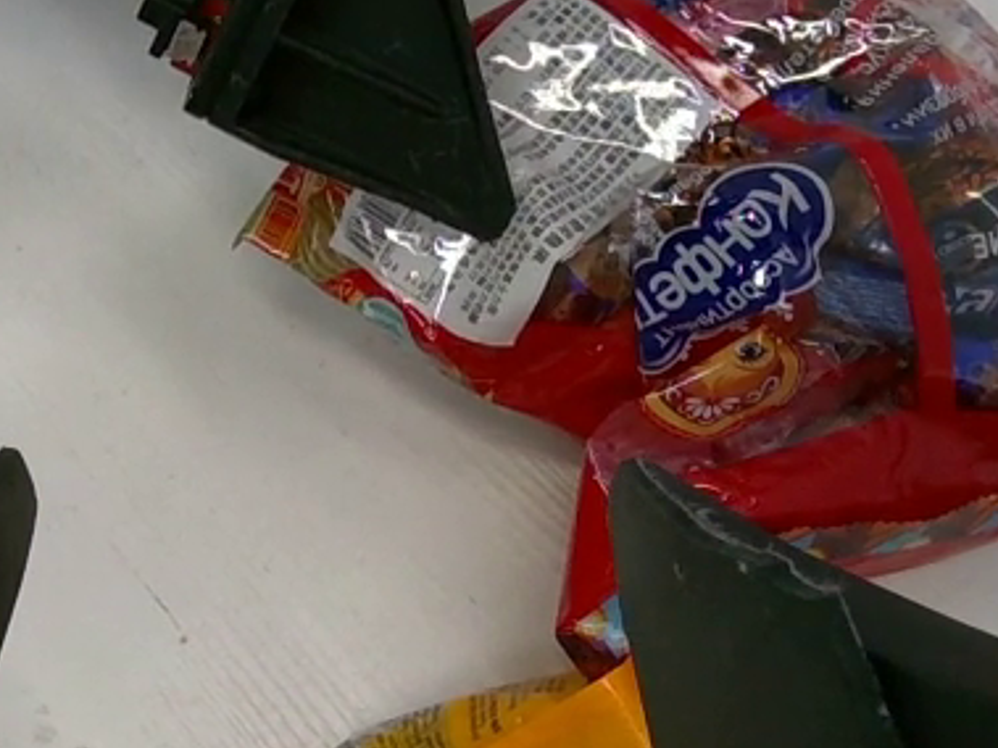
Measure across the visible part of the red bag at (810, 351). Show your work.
Actual span ≈ 17.8 cm
Opposite edges: (517, 6), (969, 538)
Span in pixels = √((969 - 517)² + (538 - 6)²) = 698 px
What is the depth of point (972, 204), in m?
0.245
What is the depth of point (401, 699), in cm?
31.1
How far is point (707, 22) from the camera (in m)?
0.271
